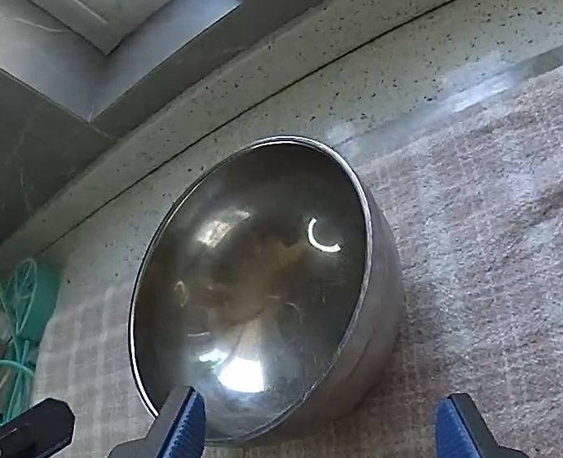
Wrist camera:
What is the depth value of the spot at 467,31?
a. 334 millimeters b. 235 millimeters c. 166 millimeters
a.
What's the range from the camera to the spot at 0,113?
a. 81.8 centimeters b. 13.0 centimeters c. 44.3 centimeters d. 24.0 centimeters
c.
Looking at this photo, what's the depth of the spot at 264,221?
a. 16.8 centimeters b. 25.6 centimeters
b.
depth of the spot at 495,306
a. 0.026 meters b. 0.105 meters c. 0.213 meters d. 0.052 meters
c.
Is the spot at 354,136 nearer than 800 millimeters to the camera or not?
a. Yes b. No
a.
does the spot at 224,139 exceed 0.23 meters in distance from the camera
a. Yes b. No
a.
